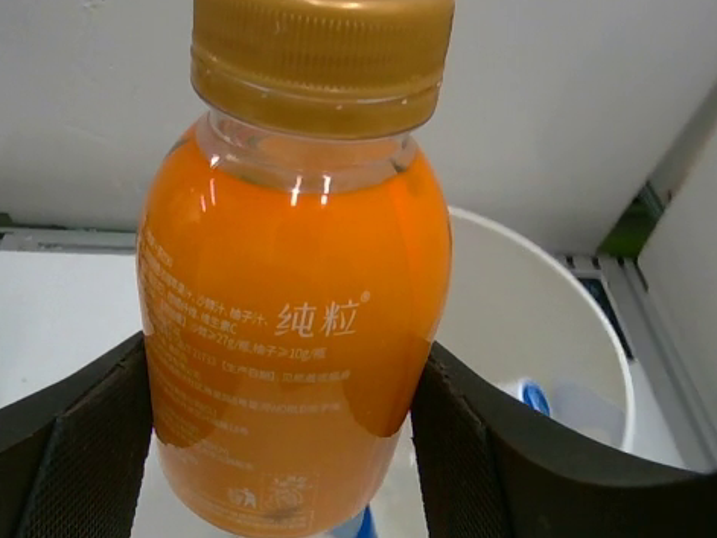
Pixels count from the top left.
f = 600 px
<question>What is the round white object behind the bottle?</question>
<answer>It is a round white open container, like a bin or bucket.</answer>
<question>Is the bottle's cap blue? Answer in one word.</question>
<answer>No</answer>
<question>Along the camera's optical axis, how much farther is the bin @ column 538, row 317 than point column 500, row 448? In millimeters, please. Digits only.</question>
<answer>238</answer>
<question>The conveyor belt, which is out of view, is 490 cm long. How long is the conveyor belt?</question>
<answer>The conveyor belt is 490 cm long.</answer>
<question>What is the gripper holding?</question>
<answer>The gripper is holding a bottle of orange liquid.</answer>
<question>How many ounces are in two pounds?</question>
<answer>There are 32 ounces in two pounds.</answer>
